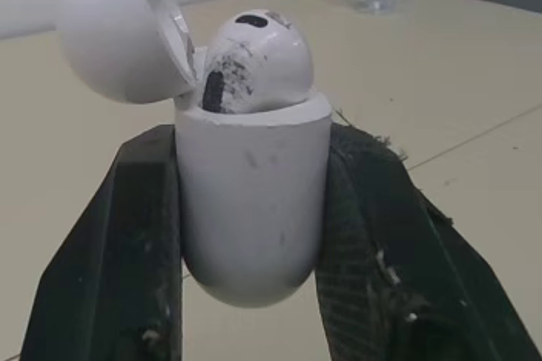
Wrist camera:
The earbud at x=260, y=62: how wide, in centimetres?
1.3

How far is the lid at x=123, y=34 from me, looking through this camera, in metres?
0.072

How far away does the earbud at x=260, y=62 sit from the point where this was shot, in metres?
0.075

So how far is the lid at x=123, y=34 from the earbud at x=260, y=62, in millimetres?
17

